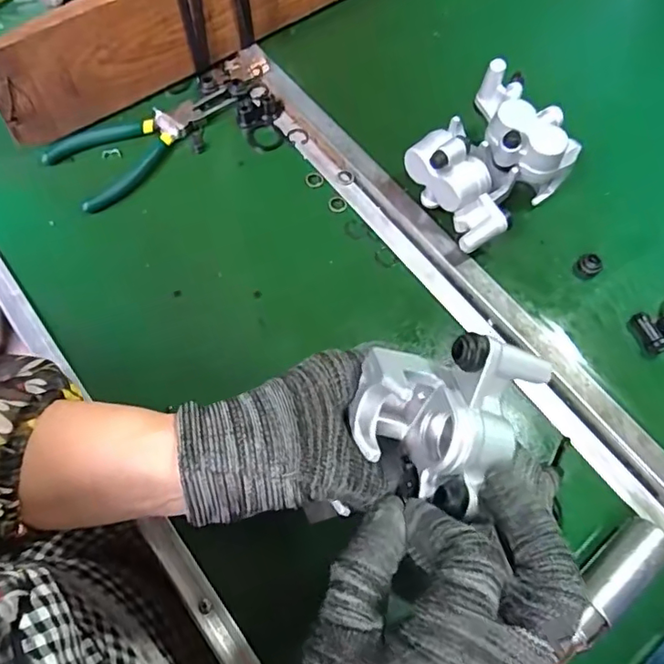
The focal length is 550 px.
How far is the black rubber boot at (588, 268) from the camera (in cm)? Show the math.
Edges: (573, 266), (603, 266)
True size across the view ≈ 2.4 cm
Size in pixels = 603 − 573 = 30 px
Distance = focal length × true size ÷ size in pixels = 550 × 2.4 ÷ 30 = 44.0 cm
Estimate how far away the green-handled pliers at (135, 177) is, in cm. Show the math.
Edges: (42, 160), (237, 95)
True size across the view ≈ 17.5 cm
Size in pixels = √((237 − 42)² + (160 − 95)²) = 206 px
Distance = focal length × true size ÷ size in pixels = 550 × 17.5 ÷ 206 = 46.7 cm
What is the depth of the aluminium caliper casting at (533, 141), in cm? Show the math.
Edges: (504, 60), (532, 204)
True size across the view ≈ 12.2 cm
Size in pixels = √((532 − 504)² + (204 − 60)²) = 147 px
Distance = focal length × true size ÷ size in pixels = 550 × 12.2 ÷ 147 = 45.6 cm
